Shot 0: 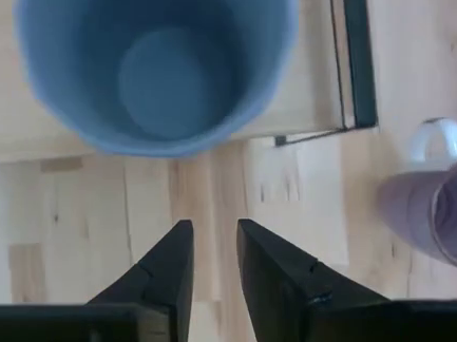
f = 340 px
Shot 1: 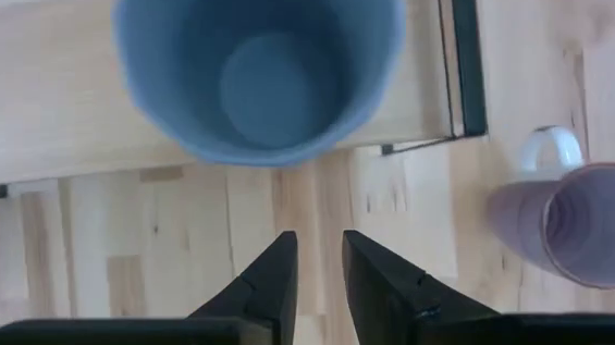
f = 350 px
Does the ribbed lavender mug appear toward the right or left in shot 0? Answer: Right
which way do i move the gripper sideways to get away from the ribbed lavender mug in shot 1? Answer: Left
